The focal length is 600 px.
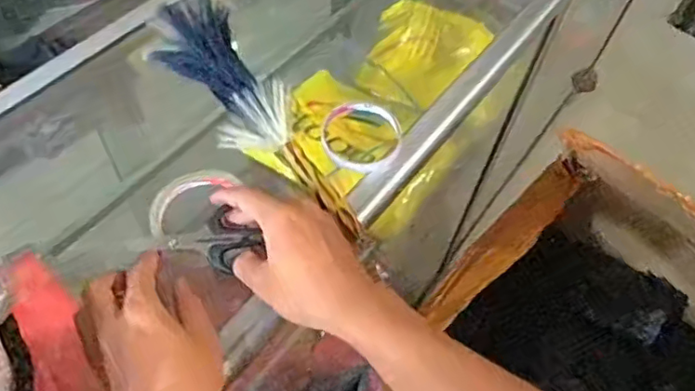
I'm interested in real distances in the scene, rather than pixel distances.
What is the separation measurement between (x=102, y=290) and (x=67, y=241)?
0.319 metres

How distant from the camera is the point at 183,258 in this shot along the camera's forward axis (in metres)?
0.523

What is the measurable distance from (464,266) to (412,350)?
528mm

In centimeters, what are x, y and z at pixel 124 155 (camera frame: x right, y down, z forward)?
(-66.5, -12.3, 179.7)

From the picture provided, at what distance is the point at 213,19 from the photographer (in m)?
0.624

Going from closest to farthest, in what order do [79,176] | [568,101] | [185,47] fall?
[185,47], [79,176], [568,101]

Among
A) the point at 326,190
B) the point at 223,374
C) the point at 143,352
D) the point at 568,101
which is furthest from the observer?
the point at 568,101

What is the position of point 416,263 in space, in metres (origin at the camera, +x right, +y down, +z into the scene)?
(0.167, 0.160, 1.459)

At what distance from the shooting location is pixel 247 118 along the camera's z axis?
0.582 meters

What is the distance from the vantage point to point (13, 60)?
5.499ft

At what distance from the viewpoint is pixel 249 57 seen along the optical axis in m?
0.994

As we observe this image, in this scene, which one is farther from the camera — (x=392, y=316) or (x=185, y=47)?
(x=185, y=47)

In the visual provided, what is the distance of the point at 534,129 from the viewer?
2.077 m

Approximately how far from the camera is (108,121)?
176.4cm

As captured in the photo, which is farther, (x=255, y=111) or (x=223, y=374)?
(x=255, y=111)

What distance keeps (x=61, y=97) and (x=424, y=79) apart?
1227mm

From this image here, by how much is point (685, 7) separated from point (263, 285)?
2573 mm

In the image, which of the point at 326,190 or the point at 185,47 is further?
the point at 185,47

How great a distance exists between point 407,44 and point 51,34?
130.1cm

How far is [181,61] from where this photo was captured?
2.104 ft

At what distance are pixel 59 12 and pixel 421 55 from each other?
1321 millimetres

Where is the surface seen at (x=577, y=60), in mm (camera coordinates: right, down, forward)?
(780, -461, 1973)

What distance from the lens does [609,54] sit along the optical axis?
6.416ft
